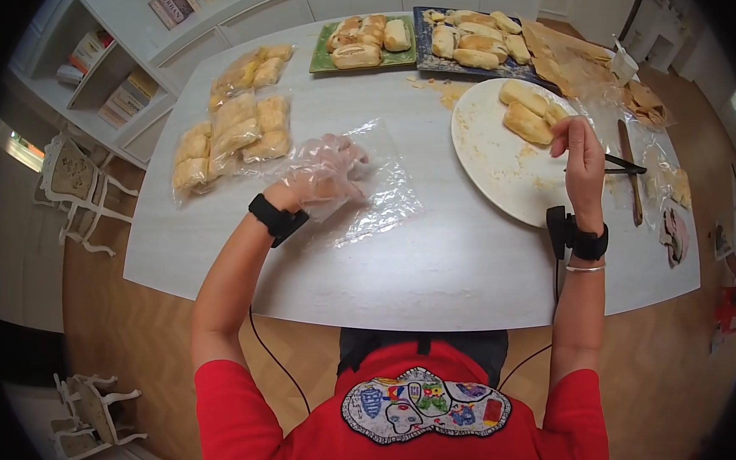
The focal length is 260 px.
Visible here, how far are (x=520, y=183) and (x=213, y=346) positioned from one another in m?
0.482

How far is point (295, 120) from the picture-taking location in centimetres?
46.7

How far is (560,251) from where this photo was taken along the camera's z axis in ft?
0.937

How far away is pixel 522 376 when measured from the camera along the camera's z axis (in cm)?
89.8

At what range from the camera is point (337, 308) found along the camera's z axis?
367 millimetres

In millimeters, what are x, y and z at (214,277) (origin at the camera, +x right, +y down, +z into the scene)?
(-183, 57, 266)

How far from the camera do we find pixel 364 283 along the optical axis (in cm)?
37.0

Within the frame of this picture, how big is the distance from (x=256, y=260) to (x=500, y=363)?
0.560 meters

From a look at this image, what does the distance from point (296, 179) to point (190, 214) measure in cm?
34.1

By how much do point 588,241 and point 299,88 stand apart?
0.593 metres

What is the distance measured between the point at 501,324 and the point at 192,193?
628mm

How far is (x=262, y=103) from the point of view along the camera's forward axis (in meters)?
0.473

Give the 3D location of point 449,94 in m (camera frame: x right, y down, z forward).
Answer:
(0.155, -0.261, 0.432)

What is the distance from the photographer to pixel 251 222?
278 mm

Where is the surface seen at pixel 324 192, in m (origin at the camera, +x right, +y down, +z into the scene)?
(-0.053, -0.047, 0.314)

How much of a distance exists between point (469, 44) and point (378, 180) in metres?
0.378

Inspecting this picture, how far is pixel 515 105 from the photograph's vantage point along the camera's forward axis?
0.363 m

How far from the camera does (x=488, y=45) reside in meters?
0.407
